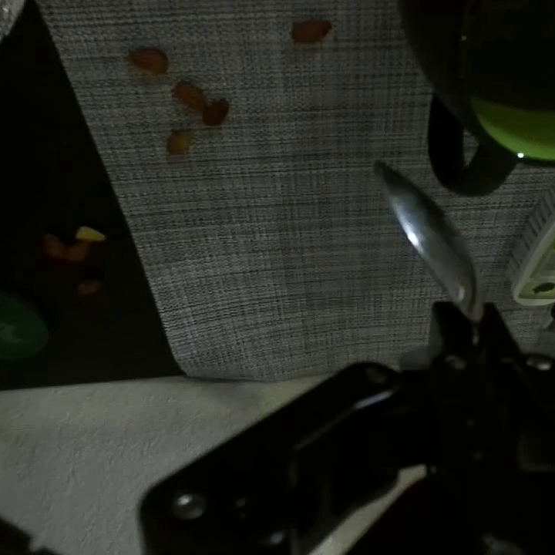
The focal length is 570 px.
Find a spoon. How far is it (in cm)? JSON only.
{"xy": [433, 241], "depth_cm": 16.4}
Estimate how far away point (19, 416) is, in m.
0.482
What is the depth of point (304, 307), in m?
0.432
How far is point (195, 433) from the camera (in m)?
0.471
